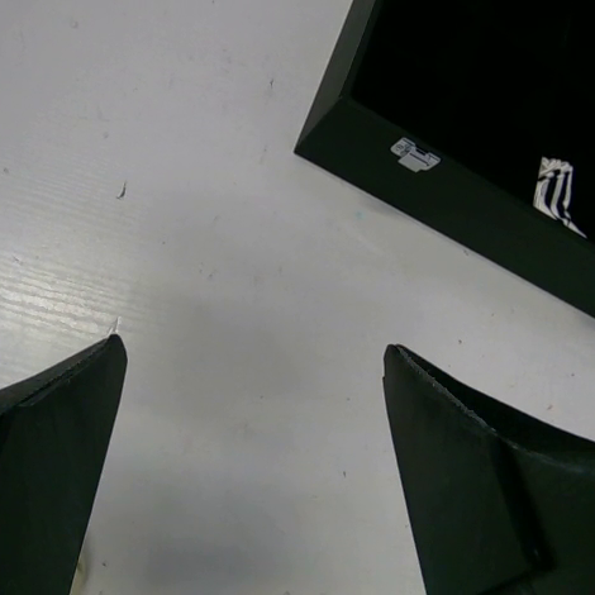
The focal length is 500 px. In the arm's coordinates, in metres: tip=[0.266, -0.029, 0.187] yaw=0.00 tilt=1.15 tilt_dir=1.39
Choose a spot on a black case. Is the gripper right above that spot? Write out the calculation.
Black case: pixel (458, 85)
Where the gripper would land: (162, 384)
Gap right in the image ≈ 0.209 m
Gap up in the image ≈ 0.236 m
Image right, in the arm's axes = (cos(yaw), sin(yaw)) = (cos(0.00), sin(0.00)) = (1.000, 0.000)
Image up, in the arm's axes = (-sin(yaw), cos(yaw)) = (0.000, 1.000)
Move = gap right * image right + gap up * image up = 0.209 * (1.000, 0.000) + 0.236 * (0.000, 1.000) = (0.209, 0.236) m
Goal = tip + move = (0.266, -0.029) + (0.209, 0.236) = (0.475, 0.207) m
Distance to move = sqrt(0.209^2 + 0.236^2) = 0.315 m
Lined up (within 0.02 m)? 0.315 >= 0.02, so no
